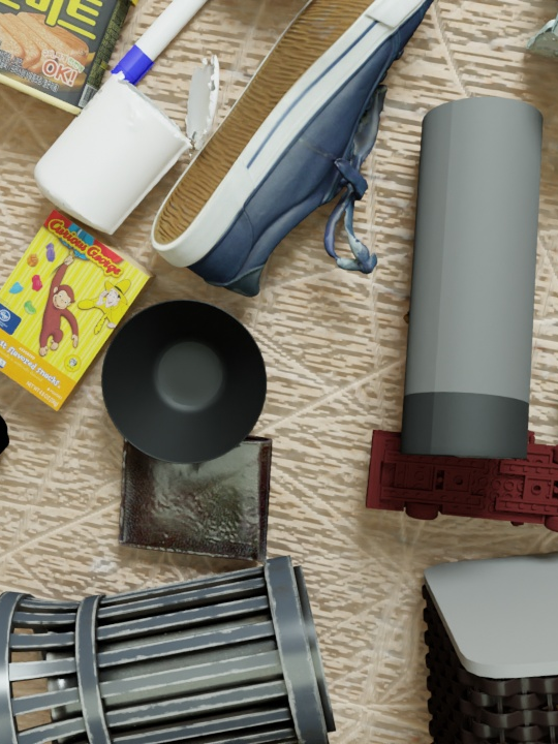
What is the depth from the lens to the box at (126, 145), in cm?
69.6
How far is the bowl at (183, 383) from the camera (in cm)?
73.0
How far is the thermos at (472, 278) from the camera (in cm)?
65.3
